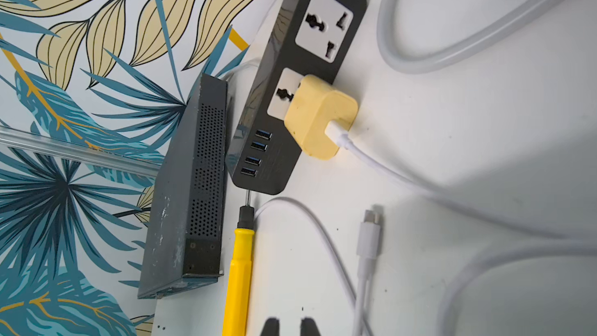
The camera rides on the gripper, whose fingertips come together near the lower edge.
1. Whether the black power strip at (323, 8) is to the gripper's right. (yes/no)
yes
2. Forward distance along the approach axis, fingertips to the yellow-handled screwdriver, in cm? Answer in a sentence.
Looking down the gripper's axis, the fingertips are behind the yellow-handled screwdriver by 10.6 cm.
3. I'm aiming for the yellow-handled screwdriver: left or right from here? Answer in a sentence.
To bring the tool in line with the yellow-handled screwdriver, nudge it left.
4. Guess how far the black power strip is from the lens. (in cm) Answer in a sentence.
Relative to the camera, the black power strip sits at a depth of 18.9 cm.
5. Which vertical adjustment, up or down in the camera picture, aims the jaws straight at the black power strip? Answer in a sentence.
For the fingers to point right at the black power strip, the wrist-cam view says move up.
